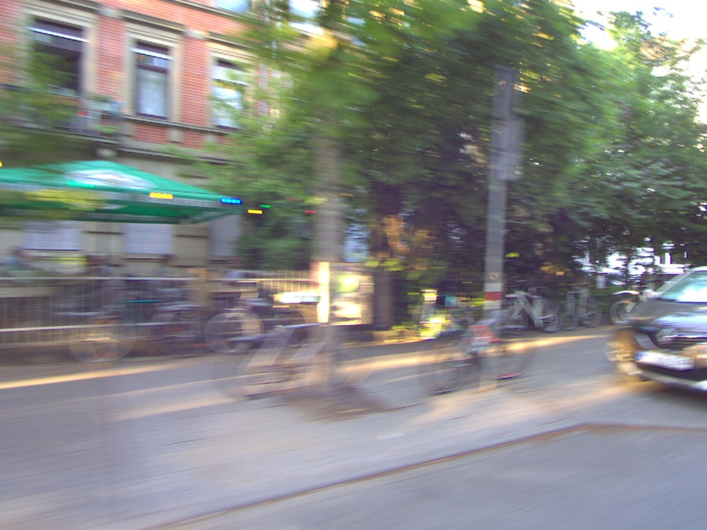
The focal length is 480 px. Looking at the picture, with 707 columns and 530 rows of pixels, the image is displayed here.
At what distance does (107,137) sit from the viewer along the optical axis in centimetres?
1189

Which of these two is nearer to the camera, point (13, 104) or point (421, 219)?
point (13, 104)

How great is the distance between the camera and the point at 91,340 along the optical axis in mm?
6548

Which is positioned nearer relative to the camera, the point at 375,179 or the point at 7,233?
the point at 375,179

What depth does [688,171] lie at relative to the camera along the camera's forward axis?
12.3 metres

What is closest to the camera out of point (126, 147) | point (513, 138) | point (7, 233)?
point (513, 138)

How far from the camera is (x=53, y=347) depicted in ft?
20.7

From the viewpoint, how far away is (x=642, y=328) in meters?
5.57

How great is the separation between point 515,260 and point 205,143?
29.8 feet

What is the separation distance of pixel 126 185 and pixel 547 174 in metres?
6.48

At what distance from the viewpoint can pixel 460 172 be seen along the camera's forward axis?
719 centimetres

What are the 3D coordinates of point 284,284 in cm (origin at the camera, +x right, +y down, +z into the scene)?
(-118, 31, 830)

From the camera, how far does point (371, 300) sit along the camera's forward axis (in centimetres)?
883

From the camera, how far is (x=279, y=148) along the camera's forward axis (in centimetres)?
790

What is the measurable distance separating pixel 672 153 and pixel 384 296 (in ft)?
25.4

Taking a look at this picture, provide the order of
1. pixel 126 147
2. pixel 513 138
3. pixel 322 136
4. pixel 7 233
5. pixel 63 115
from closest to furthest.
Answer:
pixel 322 136 → pixel 513 138 → pixel 63 115 → pixel 7 233 → pixel 126 147

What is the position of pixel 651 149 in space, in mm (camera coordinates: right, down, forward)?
(6883, -2556, 10980)

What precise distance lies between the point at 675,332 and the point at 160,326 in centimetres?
653

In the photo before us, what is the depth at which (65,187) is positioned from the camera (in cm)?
610

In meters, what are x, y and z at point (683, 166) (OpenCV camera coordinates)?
(8.09, -2.31, 11.62)

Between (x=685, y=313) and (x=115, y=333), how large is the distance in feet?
26.0

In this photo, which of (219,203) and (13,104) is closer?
(13,104)

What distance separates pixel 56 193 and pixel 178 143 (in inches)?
315
